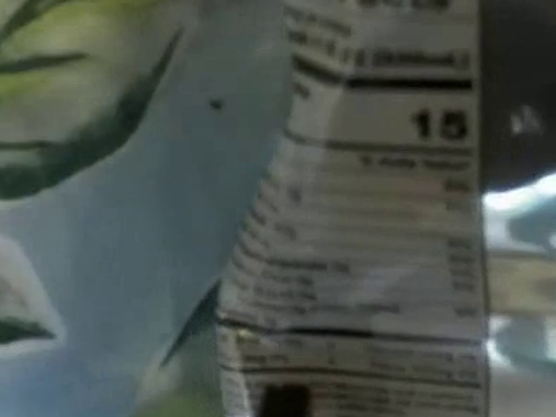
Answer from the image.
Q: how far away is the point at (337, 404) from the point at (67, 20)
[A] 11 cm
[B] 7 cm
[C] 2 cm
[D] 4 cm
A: [B]
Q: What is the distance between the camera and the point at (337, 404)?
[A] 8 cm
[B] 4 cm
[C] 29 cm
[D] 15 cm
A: [D]
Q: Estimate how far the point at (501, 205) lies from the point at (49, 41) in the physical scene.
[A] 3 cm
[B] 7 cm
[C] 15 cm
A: [B]
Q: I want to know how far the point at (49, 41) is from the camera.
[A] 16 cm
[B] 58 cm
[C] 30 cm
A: [A]
